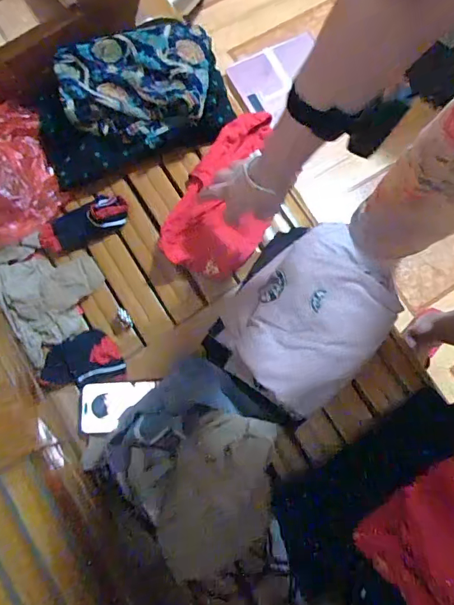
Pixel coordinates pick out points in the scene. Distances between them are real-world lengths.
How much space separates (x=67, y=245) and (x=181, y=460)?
0.391 m

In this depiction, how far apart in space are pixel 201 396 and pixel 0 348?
319 millimetres

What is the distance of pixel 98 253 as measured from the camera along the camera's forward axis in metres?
0.710

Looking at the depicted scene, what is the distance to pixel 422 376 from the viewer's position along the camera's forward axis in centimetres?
63.8

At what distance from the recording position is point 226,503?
1.801 ft

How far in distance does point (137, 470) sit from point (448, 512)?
15.58 inches

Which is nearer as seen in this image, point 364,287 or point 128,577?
point 128,577

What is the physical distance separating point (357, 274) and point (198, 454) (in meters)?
0.335

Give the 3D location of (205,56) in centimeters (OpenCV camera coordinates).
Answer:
(-3.3, -38.1, 65.1)

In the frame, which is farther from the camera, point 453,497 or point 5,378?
point 5,378

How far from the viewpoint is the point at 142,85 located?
2.137 feet

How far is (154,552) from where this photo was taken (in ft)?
1.679

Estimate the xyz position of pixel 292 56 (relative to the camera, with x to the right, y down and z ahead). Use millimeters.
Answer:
(167, -625, 1068)

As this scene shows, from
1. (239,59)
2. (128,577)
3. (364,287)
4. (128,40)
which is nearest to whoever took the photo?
(128,577)

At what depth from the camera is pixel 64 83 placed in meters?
0.644

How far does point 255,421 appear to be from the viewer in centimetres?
59.1

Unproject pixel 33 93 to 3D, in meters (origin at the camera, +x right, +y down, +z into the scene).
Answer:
(-0.321, -0.348, 0.698)

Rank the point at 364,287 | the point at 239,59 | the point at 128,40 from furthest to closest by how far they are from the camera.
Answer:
the point at 239,59 → the point at 128,40 → the point at 364,287

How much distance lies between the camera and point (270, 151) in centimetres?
50.8

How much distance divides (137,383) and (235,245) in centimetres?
26.7

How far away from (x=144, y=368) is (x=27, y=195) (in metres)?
0.341

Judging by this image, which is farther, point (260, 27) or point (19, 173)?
point (260, 27)

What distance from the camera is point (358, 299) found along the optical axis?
0.586 m
